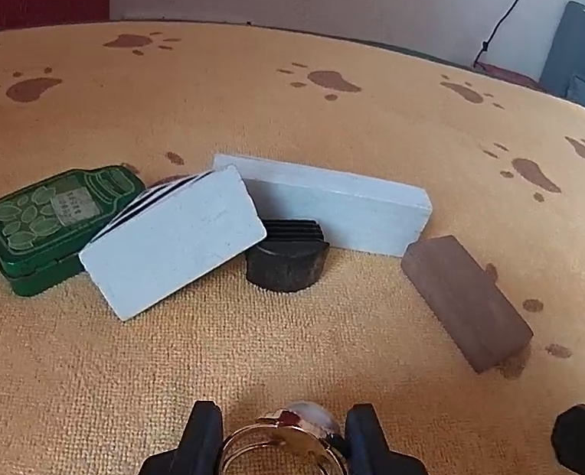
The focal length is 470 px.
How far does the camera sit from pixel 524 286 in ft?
0.687

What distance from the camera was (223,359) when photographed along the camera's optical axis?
14.8 centimetres

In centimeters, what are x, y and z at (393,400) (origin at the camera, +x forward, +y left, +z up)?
(14.8, -3.4, -5.4)

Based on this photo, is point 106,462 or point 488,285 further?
point 488,285

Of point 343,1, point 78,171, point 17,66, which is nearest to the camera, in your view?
point 78,171

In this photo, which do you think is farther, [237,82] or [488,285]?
[237,82]

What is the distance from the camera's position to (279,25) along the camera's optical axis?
1431 millimetres

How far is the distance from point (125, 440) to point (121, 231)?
65 millimetres

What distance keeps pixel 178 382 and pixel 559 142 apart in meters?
0.400

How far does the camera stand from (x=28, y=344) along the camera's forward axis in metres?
0.136

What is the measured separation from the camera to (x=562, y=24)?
143.7 centimetres

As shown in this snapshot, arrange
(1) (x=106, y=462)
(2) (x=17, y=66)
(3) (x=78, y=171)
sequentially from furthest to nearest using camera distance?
(2) (x=17, y=66)
(3) (x=78, y=171)
(1) (x=106, y=462)

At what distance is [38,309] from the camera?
0.148 metres

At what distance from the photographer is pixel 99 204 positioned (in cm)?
16.8

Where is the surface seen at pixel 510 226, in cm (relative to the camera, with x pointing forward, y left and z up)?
(24.7, -12.3, 0.9)

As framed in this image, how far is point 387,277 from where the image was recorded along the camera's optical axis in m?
0.194

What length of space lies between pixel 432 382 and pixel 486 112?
1.006 ft

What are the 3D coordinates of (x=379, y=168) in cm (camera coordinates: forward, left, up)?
(26.0, -4.9, 3.9)

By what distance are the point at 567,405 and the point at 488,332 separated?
0.049 meters

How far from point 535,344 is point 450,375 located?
52mm

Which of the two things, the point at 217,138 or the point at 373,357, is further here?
the point at 217,138

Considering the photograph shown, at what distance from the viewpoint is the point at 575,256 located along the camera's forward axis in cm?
24.1

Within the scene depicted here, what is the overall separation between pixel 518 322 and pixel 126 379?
14.7cm
